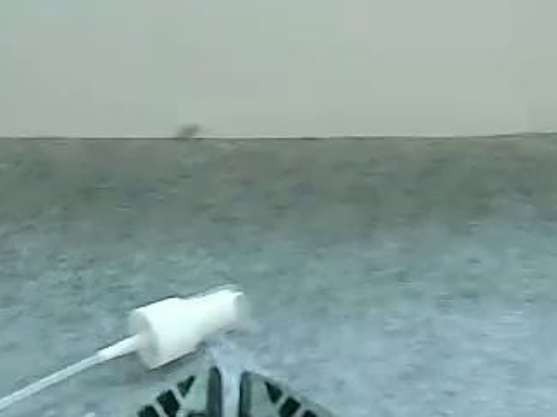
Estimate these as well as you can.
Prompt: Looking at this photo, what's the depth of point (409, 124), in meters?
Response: 0.457 meters

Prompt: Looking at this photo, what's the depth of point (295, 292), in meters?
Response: 0.328 meters

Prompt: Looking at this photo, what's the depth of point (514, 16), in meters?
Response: 0.427 meters

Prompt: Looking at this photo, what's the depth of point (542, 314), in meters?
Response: 0.323 meters

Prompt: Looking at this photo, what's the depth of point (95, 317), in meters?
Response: 0.308 meters

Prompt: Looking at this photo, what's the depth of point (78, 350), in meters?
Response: 0.291 meters

